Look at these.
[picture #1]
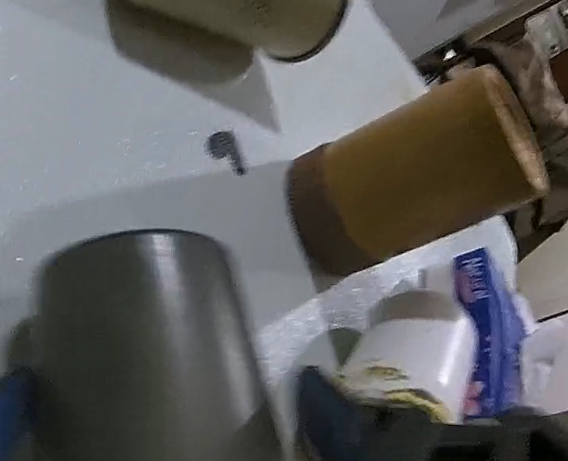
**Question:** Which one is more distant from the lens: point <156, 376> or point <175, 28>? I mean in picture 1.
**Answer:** point <175, 28>

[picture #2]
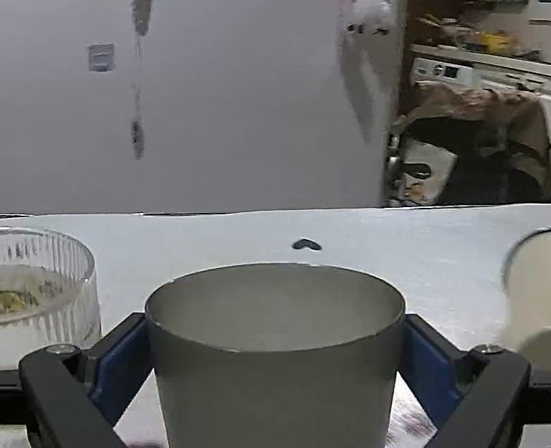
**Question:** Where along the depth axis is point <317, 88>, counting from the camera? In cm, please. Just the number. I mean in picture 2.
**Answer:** 113.3

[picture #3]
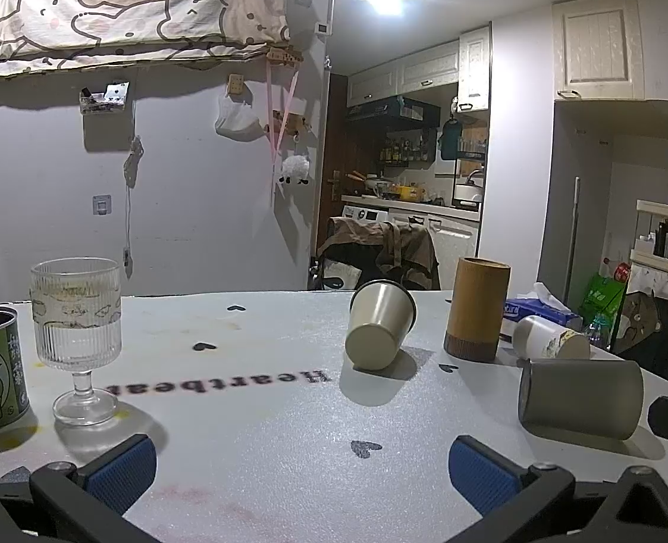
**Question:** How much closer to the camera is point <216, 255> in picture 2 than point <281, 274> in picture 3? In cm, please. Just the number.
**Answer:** 91.5

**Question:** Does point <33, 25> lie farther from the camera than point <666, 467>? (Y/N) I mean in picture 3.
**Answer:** Y

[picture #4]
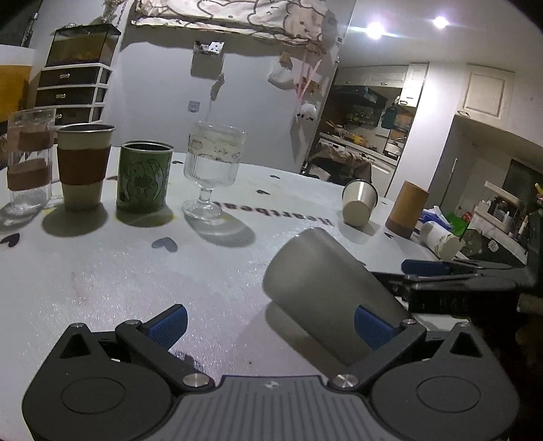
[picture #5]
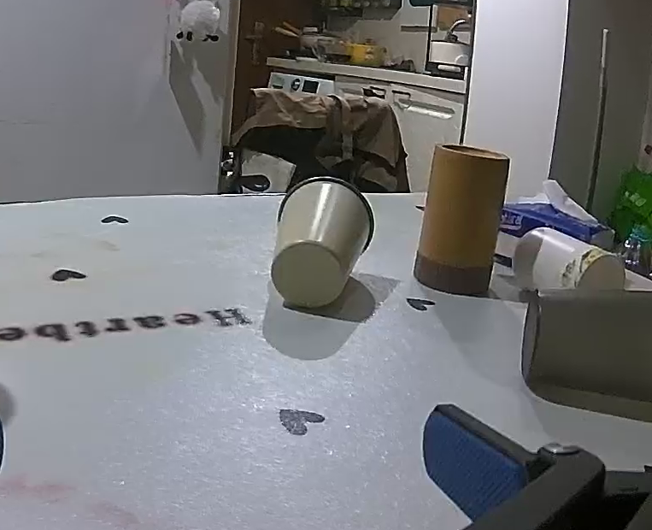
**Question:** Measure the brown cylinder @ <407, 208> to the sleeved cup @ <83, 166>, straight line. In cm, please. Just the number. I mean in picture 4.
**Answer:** 58.4

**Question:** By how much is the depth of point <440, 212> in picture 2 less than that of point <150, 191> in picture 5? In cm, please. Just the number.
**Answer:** 71.5

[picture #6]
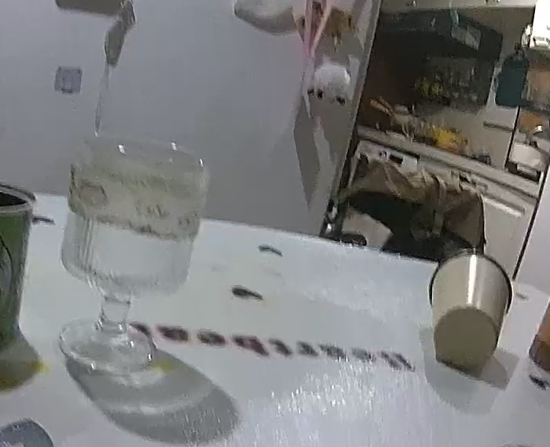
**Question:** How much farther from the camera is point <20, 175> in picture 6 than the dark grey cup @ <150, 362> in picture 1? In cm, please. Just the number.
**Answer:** 105.5

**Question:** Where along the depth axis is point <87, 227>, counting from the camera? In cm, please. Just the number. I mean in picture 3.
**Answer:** 111.2

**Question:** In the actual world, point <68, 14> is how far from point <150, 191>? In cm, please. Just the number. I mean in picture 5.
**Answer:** 41.4

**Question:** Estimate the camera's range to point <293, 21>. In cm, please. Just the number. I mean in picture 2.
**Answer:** 106.7

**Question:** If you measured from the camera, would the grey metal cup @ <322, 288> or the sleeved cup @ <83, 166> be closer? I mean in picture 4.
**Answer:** grey metal cup

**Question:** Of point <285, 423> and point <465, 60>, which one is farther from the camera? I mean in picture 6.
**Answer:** point <465, 60>

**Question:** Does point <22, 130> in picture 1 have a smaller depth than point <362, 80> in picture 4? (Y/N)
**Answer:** Y

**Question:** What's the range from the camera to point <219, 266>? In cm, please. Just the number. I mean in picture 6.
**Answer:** 54.5

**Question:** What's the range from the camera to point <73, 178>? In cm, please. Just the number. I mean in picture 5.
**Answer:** 122.3

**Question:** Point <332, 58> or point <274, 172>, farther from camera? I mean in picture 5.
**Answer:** point <332, 58>

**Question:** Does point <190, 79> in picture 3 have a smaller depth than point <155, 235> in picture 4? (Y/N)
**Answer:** N

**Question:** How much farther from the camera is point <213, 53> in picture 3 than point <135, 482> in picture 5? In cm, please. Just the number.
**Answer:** 87.6

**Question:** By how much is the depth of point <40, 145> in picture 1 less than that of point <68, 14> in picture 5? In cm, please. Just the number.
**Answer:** 92.4

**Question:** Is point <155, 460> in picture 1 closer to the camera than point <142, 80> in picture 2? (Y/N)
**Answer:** Y

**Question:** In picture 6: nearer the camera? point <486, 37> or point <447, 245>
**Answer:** point <447, 245>

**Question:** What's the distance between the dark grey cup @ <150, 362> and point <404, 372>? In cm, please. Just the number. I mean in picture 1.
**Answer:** 13.6

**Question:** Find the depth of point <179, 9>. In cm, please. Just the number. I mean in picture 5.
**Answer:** 120.9

